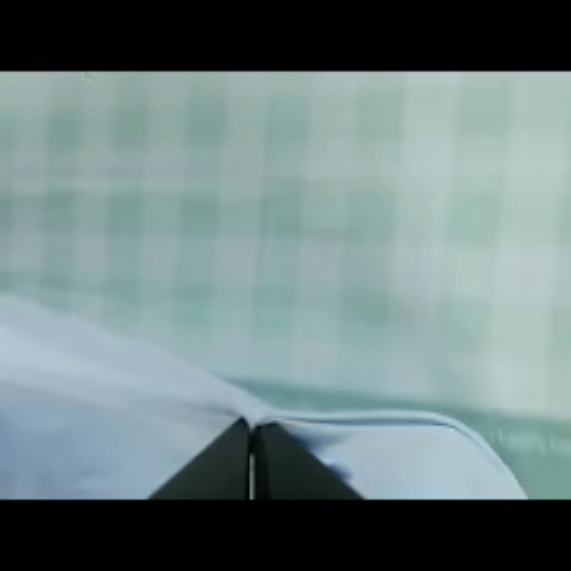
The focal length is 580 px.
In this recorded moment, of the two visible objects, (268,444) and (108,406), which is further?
(108,406)

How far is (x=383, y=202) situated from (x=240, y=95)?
0.532 feet

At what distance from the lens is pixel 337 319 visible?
493mm

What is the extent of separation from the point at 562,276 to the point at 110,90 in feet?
1.43

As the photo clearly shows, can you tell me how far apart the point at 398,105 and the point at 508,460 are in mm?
291

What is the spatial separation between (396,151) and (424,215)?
0.188 feet

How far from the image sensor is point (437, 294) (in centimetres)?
46.3

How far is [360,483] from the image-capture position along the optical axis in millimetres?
478

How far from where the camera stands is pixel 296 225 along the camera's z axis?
50.3cm

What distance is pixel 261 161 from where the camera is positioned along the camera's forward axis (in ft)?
1.69

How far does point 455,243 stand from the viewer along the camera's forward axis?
0.46 metres

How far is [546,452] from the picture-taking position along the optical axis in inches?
17.07

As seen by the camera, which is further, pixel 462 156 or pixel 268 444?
pixel 462 156

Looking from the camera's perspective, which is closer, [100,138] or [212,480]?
[212,480]

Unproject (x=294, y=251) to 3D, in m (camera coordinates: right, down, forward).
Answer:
(0.040, -0.057, 0.505)

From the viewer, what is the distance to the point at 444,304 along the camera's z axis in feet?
1.51

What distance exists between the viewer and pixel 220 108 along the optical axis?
527mm

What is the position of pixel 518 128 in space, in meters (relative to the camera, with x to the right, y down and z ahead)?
(0.205, -0.143, 0.444)

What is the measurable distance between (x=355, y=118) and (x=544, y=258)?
0.18 meters

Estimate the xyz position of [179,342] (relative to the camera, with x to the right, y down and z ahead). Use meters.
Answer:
(-0.064, 0.024, 0.546)

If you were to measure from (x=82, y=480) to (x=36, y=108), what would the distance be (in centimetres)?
37.8
